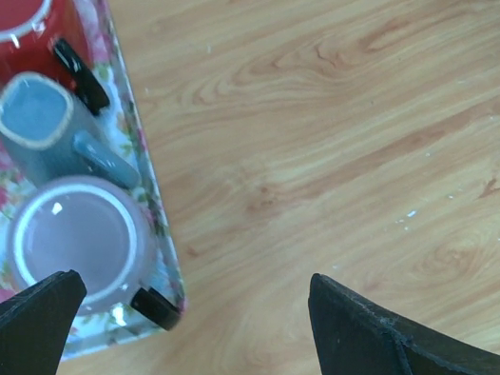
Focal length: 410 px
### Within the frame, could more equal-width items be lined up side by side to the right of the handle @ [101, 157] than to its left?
Yes.

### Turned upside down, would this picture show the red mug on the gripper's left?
No.

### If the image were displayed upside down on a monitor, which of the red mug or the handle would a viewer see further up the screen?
The handle.

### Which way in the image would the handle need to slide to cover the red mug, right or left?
Left.

